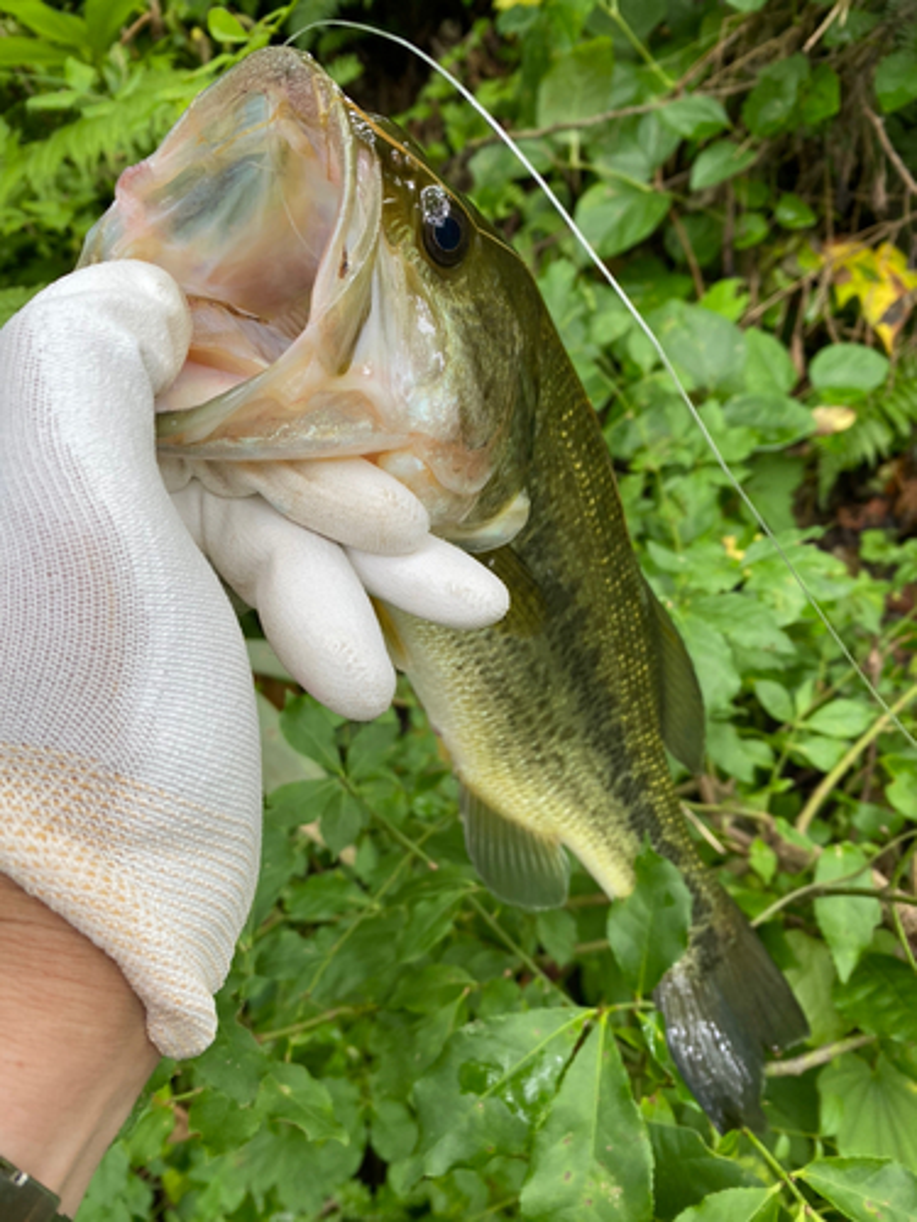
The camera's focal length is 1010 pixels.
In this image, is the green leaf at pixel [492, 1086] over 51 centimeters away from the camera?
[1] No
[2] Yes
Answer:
1
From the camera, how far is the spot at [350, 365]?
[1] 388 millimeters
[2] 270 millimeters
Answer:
2
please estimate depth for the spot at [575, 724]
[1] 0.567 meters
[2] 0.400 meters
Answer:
2
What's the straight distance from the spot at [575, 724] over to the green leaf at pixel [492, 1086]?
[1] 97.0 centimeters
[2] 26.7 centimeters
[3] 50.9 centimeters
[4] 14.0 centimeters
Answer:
4
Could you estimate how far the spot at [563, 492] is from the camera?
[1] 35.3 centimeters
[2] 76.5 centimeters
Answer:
1
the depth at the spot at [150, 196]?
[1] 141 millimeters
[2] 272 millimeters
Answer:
2
